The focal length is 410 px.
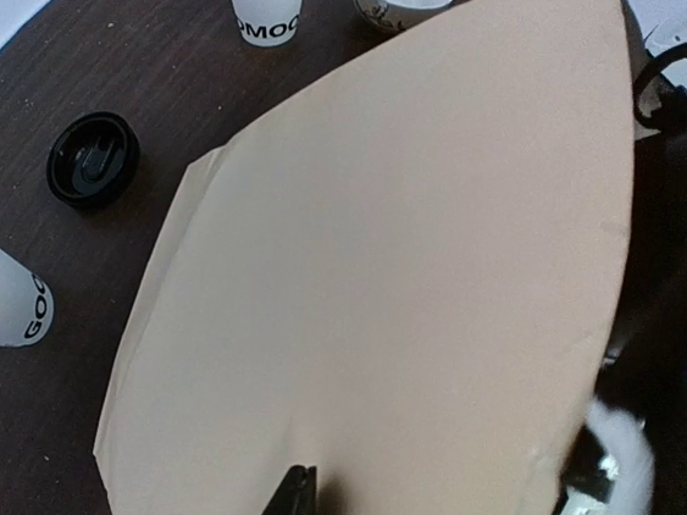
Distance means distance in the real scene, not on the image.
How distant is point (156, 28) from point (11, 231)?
27.6 cm

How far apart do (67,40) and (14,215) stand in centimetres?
24.1

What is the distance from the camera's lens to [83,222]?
1.044 ft

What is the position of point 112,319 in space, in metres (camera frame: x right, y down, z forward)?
(-0.188, 0.049, 0.297)

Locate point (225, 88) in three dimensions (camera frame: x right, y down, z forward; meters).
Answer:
(-0.117, -0.169, 0.375)

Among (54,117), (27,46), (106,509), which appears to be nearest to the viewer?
(106,509)

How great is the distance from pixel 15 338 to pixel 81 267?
0.086m

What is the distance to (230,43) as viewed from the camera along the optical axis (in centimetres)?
39.5

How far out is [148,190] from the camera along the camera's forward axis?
0.333 metres

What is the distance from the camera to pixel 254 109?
1.212ft

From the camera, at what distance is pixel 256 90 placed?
0.377 m

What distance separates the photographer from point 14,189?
0.320 metres

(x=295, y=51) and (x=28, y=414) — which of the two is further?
(x=295, y=51)

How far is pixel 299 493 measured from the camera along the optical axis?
0.076 metres

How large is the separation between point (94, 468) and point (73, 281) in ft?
0.519

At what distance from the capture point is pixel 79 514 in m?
0.242

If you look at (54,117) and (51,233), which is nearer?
(51,233)

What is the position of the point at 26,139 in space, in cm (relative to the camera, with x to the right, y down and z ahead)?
(-33.9, -13.0, 33.8)

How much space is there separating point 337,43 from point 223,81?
13.0 cm

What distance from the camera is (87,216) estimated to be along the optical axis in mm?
320

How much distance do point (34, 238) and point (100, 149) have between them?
105 millimetres

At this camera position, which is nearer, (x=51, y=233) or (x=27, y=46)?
(x=51, y=233)

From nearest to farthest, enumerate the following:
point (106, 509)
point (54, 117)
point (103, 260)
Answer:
point (106, 509), point (103, 260), point (54, 117)
